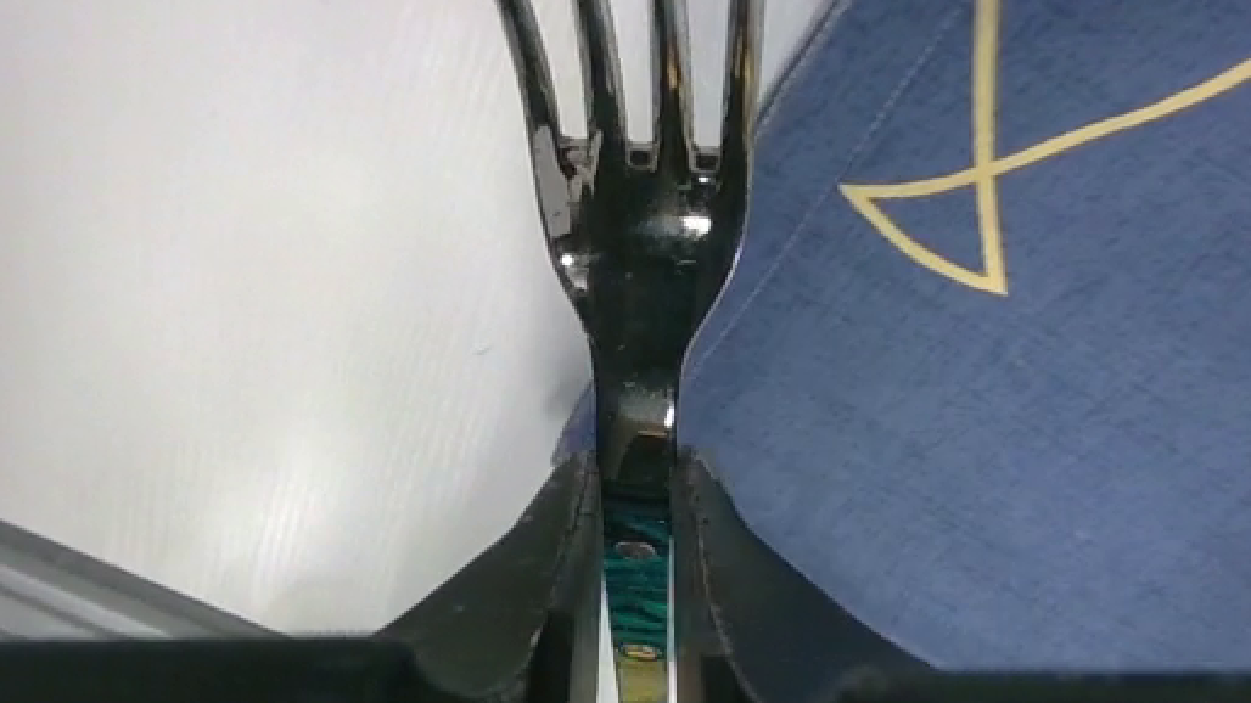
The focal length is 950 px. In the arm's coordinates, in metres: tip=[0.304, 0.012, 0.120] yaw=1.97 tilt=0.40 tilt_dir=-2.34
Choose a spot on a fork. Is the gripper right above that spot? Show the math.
Fork: at (643, 205)
Going straight down, the gripper lands at: (636, 473)
Error right in the image ≈ 0.002 m
Error up in the image ≈ 0.046 m
Image right, in the arm's axes = (cos(yaw), sin(yaw)) = (cos(1.97), sin(1.97)) = (-0.389, 0.921)
Image up, in the arm's axes = (-sin(yaw), cos(yaw)) = (-0.921, -0.389)
Move = error right × image right + error up × image up = 0.002 × (-0.389, 0.921) + 0.046 × (-0.921, -0.389) = (-0.043, -0.016) m
New position = tip + move = (0.304, 0.012) + (-0.043, -0.016) = (0.261, -0.004) m
Distance to move = √((-0.043)² + (-0.016)²) = 0.046 m
Lined up (within 0.02 m)? 0.046 ≥ 0.02, so no
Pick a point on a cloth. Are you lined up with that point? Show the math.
Cloth: at (1057, 378)
Going straight down, the gripper lands at: (636, 473)
Error right in the image ≈ 0.089 m
Error up in the image ≈ -0.034 m, ignoring height (the point only appears above the landing spot because of the viewpoint)
Image right, in the arm's axes = (cos(yaw), sin(yaw)) = (cos(1.97), sin(1.97)) = (-0.389, 0.921)
Image up, in the arm's axes = (-sin(yaw), cos(yaw)) = (-0.921, -0.389)
Move = error right × image right + error up × image up = 0.089 × (-0.389, 0.921) + (-0.034) × (-0.921, -0.389) = (-0.003, 0.095) m
New position = tip + move = (0.304, 0.012) + (-0.003, 0.095) = (0.301, 0.107) m
Distance to move = √((-0.003)² + 0.095²) = 0.095 m
Lined up (within 0.02 m)? 0.095 ≥ 0.02, so no
